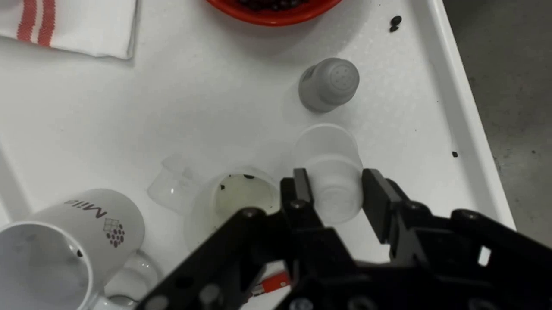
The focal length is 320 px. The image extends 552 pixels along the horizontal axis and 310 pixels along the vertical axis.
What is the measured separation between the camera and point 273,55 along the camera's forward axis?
30.4cm

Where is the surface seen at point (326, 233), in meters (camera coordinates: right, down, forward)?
(0.017, 0.025, 0.103)

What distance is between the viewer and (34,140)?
30.6 centimetres

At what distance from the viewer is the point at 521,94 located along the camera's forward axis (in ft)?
3.541

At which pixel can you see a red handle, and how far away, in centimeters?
(276, 282), 31.9 centimeters

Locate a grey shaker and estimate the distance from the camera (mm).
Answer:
(330, 84), 239 mm

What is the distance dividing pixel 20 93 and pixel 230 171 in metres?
0.213

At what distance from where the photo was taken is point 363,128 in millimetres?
313

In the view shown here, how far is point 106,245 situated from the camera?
24.7 centimetres

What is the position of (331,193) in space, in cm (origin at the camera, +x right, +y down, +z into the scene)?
(2.9, 2.0, 16.5)

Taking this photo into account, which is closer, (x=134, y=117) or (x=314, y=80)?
(x=314, y=80)

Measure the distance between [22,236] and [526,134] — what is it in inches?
53.78

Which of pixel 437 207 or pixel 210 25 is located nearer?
pixel 210 25

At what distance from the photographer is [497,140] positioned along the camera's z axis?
1.091 meters

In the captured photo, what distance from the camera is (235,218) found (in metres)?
0.117

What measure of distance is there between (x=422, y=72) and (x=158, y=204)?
29.1 cm

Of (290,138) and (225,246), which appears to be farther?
(290,138)

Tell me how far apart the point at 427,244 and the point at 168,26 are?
0.290 m

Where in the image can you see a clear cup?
(243, 196)

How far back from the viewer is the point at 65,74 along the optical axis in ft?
0.984
